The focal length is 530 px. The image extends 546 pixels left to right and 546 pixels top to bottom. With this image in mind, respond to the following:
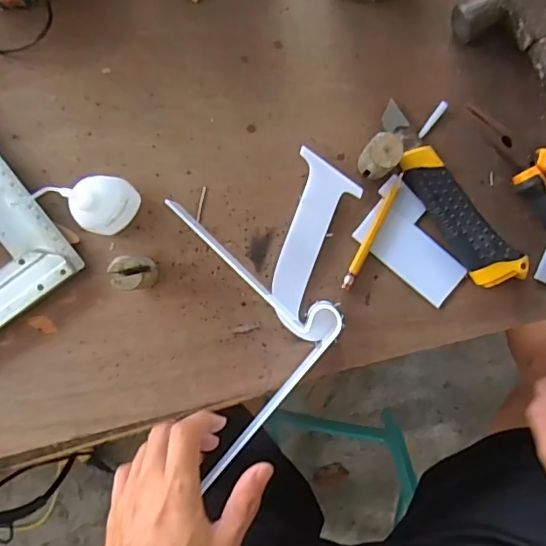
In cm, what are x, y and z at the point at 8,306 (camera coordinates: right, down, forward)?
(-19.9, 2.6, 41.1)

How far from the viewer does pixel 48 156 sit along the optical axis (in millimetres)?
418

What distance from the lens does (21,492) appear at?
44.93 inches

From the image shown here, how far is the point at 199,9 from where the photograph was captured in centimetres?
41.9

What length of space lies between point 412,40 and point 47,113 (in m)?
0.29

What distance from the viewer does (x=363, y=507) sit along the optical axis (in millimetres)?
1186

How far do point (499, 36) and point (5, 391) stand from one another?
0.48 meters

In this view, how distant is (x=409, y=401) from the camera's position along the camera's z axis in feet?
3.93

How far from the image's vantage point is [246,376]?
0.43 meters

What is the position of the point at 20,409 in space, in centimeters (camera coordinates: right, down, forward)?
(-20.0, 11.0, 42.6)

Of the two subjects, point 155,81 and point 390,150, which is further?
point 155,81

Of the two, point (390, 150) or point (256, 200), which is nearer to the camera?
point (390, 150)

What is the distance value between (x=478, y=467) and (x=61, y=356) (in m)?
0.40

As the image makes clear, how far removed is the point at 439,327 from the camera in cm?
42.1

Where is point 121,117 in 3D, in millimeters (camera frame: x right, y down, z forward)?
(-116, -119, 421)

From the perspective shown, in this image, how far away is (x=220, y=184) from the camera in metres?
0.42

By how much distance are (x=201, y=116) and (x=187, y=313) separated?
0.509ft

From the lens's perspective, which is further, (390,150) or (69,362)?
(69,362)

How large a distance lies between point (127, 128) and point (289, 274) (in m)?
0.17

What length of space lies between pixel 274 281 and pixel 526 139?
8.94 inches

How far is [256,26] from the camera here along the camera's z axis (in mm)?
421
